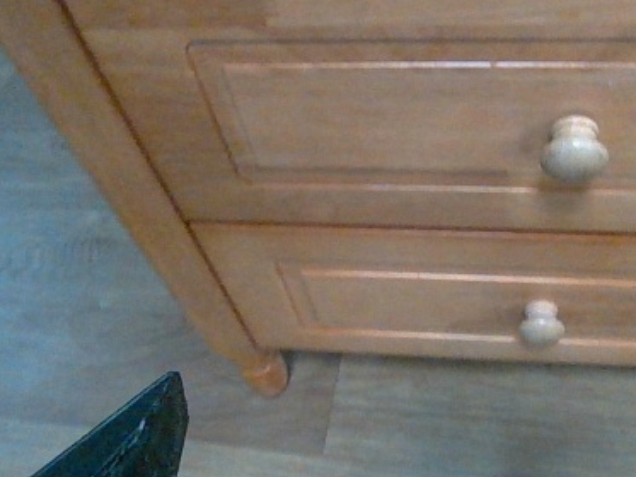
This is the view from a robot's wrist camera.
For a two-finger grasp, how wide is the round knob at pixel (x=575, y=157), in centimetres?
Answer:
2.2 cm
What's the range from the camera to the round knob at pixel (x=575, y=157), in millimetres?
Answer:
251 mm
